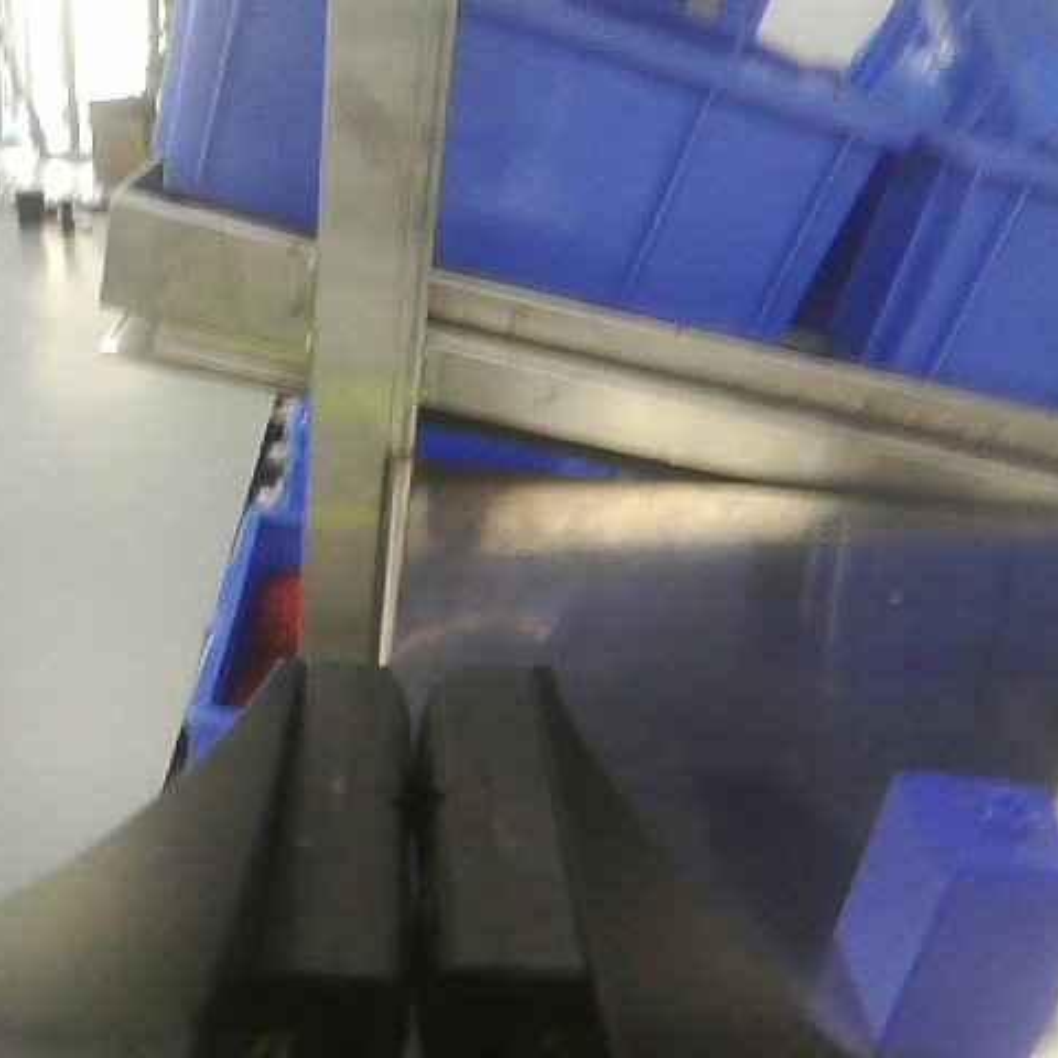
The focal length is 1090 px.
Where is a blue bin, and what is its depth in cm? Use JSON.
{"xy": [979, 287], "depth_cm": 66.8}
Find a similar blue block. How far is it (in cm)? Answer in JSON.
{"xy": [975, 904], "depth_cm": 28.5}
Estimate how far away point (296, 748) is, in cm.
10.1
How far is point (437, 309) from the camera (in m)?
0.63
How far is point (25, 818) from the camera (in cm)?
135.6
